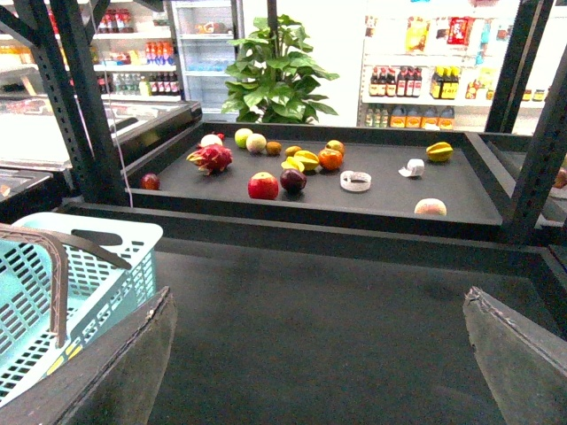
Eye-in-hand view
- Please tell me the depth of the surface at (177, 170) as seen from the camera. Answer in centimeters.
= 132.4
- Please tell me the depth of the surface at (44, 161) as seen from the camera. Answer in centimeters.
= 105.7
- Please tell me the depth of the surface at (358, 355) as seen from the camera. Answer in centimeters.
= 62.3
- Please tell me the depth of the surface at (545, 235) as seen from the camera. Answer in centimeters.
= 81.6
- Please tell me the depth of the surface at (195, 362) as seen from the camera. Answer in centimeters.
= 62.0
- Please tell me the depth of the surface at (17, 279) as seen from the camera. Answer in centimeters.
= 60.8
